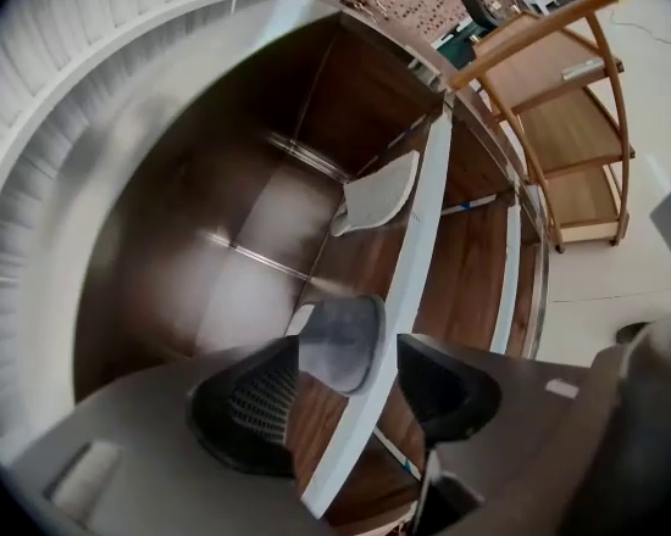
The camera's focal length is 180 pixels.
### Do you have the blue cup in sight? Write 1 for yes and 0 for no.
0

### Does this frame include the white shelf rail? Write 1 for yes and 0 for no.
1

### Give a pixel on a white slipper, and its distance along the optical axis in m.
<378, 194>, 0.238 m

